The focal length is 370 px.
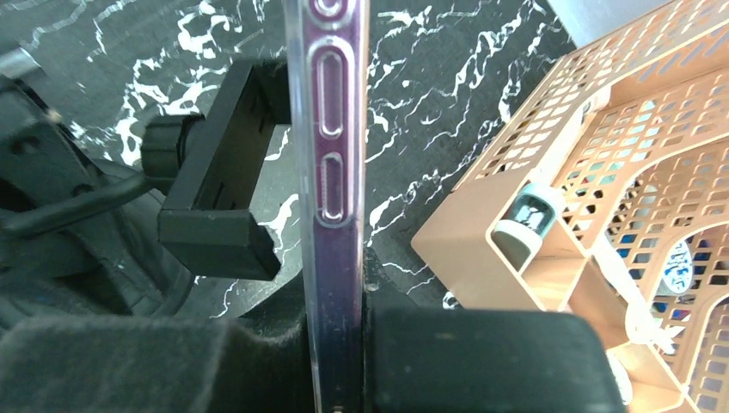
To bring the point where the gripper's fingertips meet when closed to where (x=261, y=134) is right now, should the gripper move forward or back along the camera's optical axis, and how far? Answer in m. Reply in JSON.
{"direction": "back", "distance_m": 0.024}

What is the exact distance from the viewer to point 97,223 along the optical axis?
158mm

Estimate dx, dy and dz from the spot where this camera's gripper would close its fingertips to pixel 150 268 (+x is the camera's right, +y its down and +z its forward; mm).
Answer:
(-108, 14, 50)

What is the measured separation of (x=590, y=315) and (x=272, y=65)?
323 millimetres

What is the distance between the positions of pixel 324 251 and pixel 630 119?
0.45 meters

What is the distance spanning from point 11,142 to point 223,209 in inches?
2.93

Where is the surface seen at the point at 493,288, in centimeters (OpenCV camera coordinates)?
(9.4, 5.7, 27.3)

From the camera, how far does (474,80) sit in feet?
1.23

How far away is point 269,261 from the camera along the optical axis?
0.333 feet

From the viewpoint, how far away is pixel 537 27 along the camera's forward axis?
43.4 centimetres

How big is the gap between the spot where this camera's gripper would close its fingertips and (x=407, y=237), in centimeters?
17.2

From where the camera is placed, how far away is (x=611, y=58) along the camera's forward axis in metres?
0.34

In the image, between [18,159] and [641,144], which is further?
[641,144]

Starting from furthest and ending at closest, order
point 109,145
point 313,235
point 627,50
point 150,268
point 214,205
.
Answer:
point 627,50 → point 109,145 → point 150,268 → point 214,205 → point 313,235

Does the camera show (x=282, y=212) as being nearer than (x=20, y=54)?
No

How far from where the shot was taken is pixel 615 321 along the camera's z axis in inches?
11.35

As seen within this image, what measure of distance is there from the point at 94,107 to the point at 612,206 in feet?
1.25

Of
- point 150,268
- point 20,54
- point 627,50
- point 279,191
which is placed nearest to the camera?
point 20,54

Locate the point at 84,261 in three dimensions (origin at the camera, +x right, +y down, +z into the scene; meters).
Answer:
(-0.128, 0.023, 0.168)

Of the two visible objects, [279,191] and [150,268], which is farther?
[279,191]

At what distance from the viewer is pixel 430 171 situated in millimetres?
335

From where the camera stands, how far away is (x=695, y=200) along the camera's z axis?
35.9 centimetres

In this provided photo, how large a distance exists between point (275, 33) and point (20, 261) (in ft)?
0.72

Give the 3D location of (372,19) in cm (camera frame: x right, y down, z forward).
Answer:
(0.7, -16.8, 32.7)

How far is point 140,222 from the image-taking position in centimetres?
21.1

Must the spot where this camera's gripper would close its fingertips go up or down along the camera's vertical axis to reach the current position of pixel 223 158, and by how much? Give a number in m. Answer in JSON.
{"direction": "up", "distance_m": 0.032}

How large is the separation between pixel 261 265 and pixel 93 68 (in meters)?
0.22
